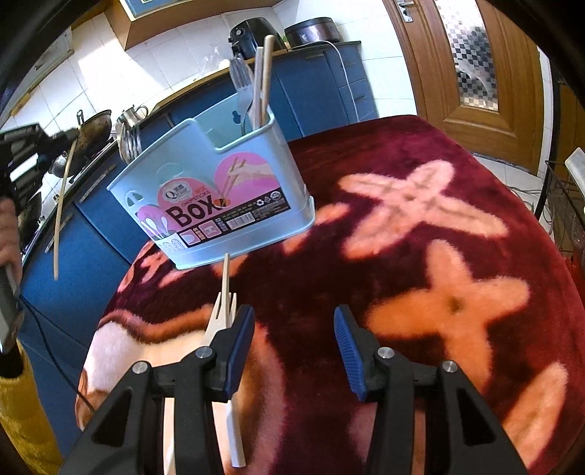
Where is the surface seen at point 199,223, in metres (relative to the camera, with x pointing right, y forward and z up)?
(-0.092, 0.204, 0.029)

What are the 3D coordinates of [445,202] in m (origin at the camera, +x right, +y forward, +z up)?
(0.136, 0.164, 0.046)

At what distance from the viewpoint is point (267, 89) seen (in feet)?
0.392

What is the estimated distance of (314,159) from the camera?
0.312 meters

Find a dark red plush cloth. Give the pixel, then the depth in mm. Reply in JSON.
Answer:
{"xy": [421, 205], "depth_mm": 174}

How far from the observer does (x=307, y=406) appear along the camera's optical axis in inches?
4.05

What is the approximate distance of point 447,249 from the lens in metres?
0.132

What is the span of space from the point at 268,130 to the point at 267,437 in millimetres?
209

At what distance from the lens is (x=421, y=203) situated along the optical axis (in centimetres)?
17.5

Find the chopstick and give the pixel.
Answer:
(59, 219)

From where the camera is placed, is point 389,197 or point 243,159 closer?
point 243,159

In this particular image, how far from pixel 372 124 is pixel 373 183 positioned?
0.688 feet

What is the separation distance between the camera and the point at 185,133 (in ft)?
0.457

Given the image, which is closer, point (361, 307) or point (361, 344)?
point (361, 344)

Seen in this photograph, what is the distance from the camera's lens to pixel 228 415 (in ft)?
0.360

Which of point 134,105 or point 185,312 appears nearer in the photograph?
point 185,312

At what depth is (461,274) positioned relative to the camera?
114mm

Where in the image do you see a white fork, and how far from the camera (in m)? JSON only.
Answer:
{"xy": [222, 314], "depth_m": 0.169}

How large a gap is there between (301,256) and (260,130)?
0.106m

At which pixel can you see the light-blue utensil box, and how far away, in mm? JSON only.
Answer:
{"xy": [219, 197], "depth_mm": 184}

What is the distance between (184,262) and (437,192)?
0.288m
